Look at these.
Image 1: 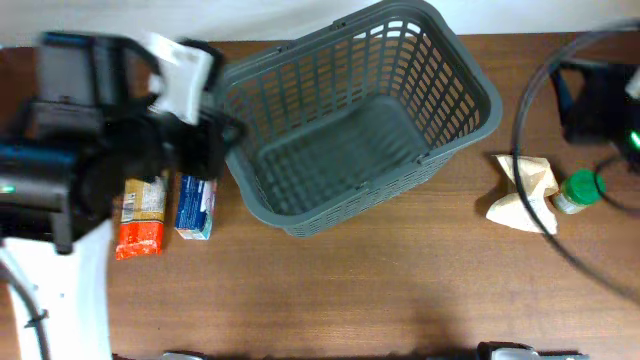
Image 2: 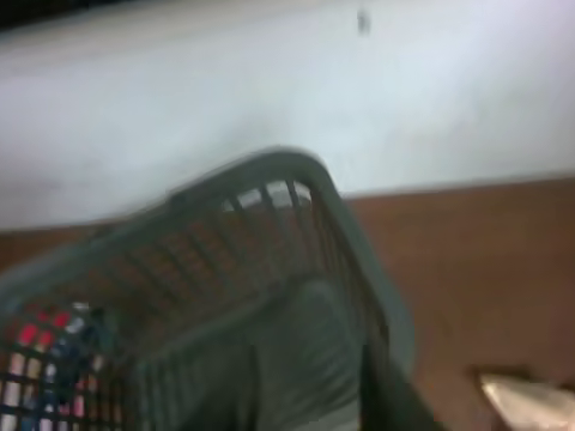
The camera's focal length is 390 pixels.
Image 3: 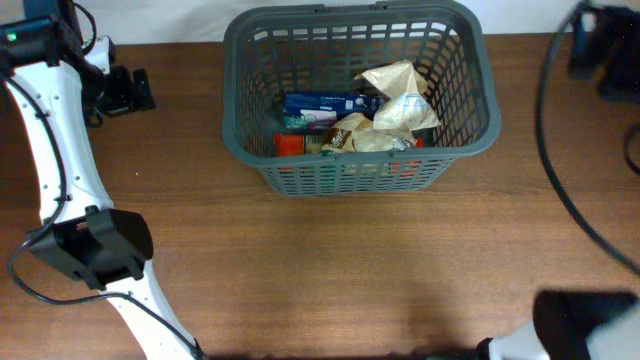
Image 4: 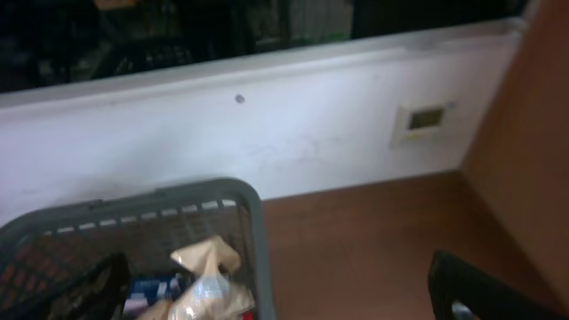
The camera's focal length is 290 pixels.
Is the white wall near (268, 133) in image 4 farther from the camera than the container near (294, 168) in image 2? Yes
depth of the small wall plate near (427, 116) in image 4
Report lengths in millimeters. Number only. 653
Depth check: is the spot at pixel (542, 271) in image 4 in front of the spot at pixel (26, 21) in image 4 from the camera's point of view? No
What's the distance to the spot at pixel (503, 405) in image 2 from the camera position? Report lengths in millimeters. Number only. 439
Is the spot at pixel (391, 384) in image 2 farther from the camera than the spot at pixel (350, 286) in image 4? No
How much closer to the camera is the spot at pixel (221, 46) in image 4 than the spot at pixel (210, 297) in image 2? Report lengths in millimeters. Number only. 112
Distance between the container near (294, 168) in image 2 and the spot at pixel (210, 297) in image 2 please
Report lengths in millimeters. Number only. 305
